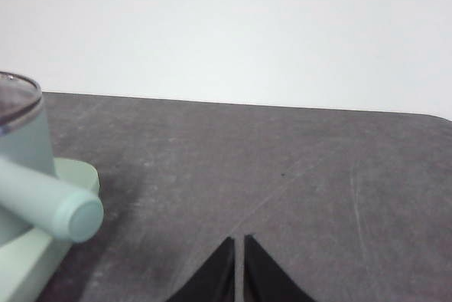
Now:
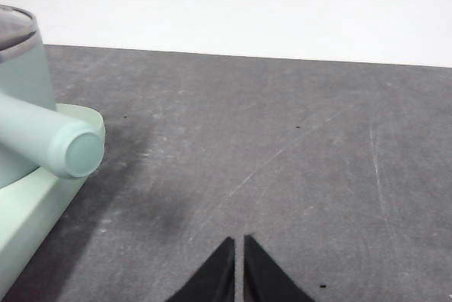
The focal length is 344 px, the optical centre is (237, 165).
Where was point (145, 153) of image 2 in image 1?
[137, 203]
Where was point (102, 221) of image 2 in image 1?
[95, 275]
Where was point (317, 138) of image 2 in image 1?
[301, 185]
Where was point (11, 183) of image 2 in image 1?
[9, 241]
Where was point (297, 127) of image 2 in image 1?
[283, 175]
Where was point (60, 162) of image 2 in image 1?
[63, 229]
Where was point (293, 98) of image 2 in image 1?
[278, 145]
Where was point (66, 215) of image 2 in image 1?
[59, 269]
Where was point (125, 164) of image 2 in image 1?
[116, 214]
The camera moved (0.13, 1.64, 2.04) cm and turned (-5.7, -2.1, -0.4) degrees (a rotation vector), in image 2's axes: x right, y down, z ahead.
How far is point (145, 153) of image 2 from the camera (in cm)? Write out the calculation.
In image 1: (137, 203)
Lens distortion: small
Corrected for the turn = (137, 203) rotated by (5.7, 2.1, 0.4) degrees = (151, 168)
Parallax in y = 168 - 153 = 15 px
Pixels from centre = 168 - 165 = 3 px
Depth = (focal length * move down - pixels from centre * move ahead) / parallax = (344 * 1.64 - 3 * 2.04) / 15 = (564.16 - 6.12) / 15 = 558.04 / 15 = 37.2 cm
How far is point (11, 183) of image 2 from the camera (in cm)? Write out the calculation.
In image 1: (9, 241)
Lens distortion: small
Corrected for the turn = (9, 241) rotated by (5.7, 2.1, 0.4) degrees = (30, 203)
Parallax in y = 203 - 183 = 20 px
Pixels from centre = 203 - 165 = 38 px
Depth = (focal length * move down - pixels from centre * move ahead) / parallax = (344 * 1.64 - 38 * 2.04) / 20 = (564.16 - 77.52) / 20 = 486.64 / 20 = 24.3 cm
